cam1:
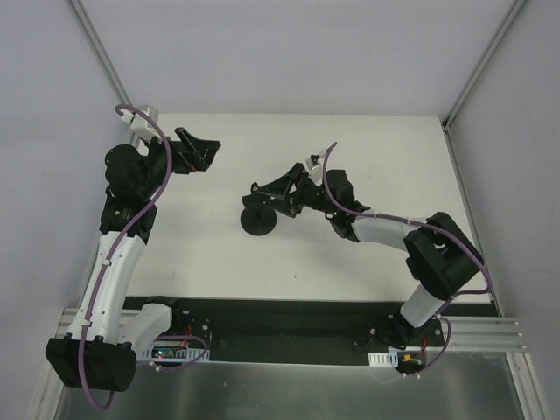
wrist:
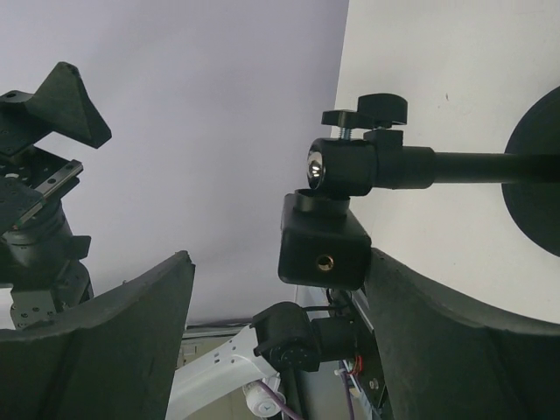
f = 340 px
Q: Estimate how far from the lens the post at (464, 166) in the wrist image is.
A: 17.3 cm
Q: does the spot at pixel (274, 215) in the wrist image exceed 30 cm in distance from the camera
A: Yes
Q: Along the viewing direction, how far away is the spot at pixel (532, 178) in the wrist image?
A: 18.8 cm
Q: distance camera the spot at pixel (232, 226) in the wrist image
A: 75.2 cm
